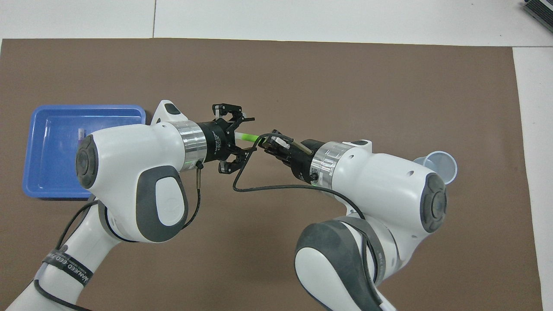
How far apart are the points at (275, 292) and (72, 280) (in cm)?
53.5
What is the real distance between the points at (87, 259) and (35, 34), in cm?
87.2
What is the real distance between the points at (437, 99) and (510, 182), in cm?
32.4
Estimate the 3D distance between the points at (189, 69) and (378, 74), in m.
0.59
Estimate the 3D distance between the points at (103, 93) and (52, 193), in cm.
32.0
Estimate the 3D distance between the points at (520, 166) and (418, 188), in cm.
78.4
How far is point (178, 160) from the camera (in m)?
0.47
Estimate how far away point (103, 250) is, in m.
0.47
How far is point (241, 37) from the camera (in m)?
0.93
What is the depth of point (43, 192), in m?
0.84
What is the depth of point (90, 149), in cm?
38.2
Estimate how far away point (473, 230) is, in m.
0.86
